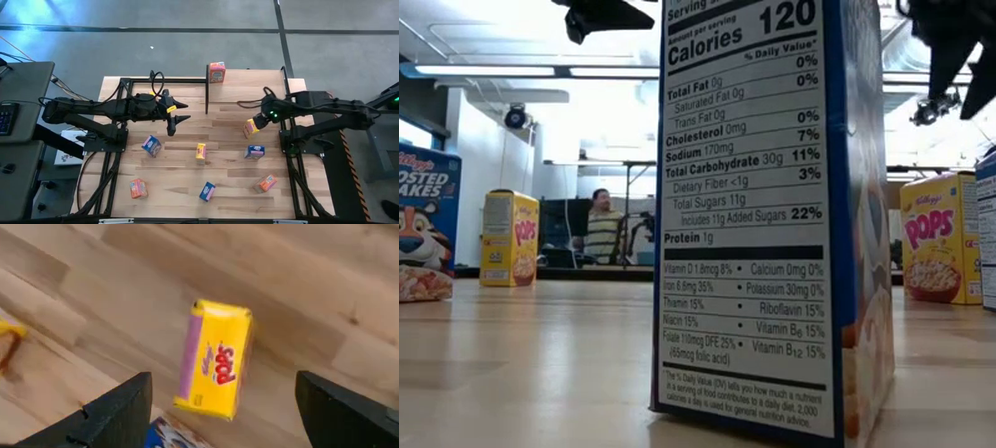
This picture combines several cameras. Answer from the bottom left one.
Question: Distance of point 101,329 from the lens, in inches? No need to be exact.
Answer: approx. 13 in

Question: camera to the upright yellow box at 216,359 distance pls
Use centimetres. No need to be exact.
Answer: approx. 18 cm

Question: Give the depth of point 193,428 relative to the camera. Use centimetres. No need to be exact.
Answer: approx. 32 cm

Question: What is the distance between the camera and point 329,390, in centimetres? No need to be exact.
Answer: approx. 9 cm

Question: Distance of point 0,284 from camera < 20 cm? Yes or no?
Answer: no

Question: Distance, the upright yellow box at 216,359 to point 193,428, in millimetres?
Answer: approx. 159 mm

